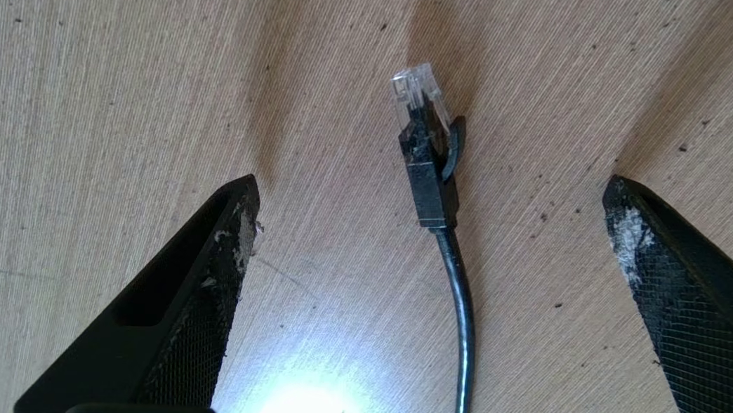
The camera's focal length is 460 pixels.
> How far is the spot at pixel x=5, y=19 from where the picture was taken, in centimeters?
14.3 cm, roughly.
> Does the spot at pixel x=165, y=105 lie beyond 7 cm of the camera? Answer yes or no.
yes
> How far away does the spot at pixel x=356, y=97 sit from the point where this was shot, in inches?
About 5.5 in.
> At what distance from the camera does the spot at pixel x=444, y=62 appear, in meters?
The camera is 0.130 m from the spot at pixel x=444, y=62.
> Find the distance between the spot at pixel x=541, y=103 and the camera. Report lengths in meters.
Looks like 0.131 m.
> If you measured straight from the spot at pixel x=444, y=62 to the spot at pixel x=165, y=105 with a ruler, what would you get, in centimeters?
It comes to 8.9 cm.
